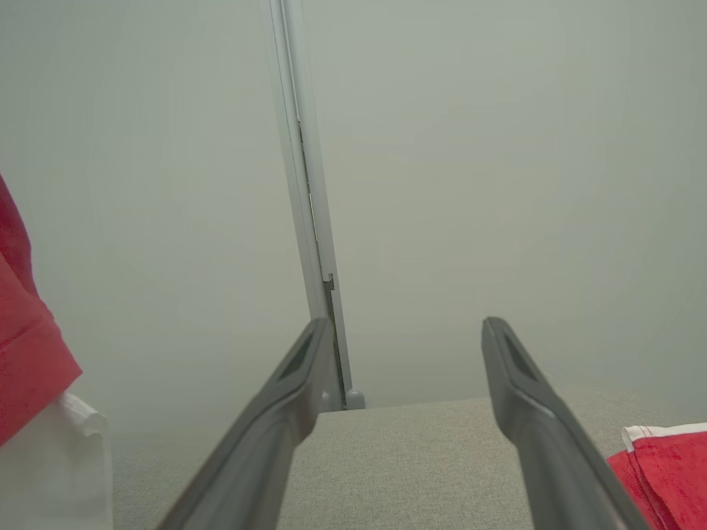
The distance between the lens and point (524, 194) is 687 millimetres.
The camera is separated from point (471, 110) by 680 millimetres.
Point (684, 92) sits 616 millimetres from the camera.
